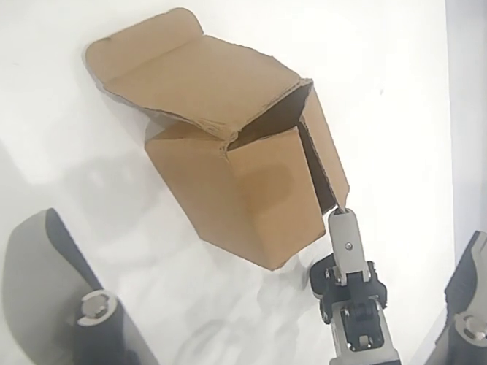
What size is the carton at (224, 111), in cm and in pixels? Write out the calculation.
Actual size ≈ 16.3 cm
Endpoints: (160, 15), (311, 242)
Size in the image = √((311 - 160)² + (242 - 15)²) = 273 px
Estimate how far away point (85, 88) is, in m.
0.187
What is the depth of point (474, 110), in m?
2.413
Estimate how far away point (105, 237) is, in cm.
21.0
